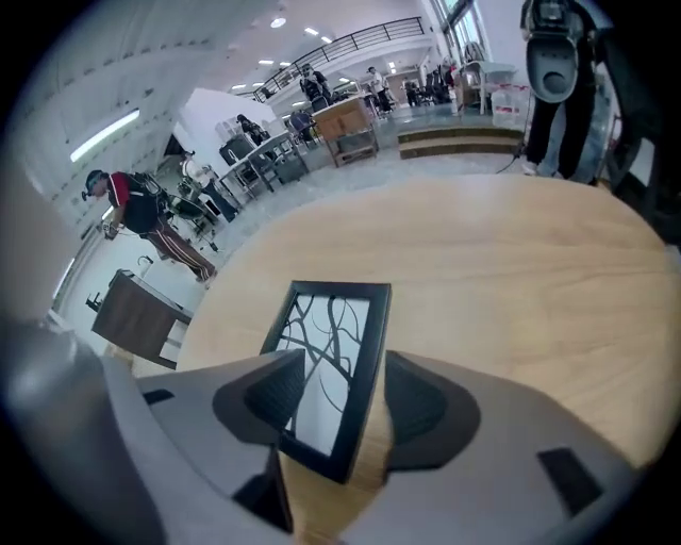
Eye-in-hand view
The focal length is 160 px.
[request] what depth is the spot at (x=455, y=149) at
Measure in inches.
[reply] 44.7 in
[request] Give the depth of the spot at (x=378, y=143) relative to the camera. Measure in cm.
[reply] 171.5 cm
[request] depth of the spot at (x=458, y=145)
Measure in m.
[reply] 1.100 m
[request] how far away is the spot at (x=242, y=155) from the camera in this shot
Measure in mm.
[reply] 2259 mm
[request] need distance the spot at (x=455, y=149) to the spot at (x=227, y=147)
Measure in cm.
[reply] 350.9 cm
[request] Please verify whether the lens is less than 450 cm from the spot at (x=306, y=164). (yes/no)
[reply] yes
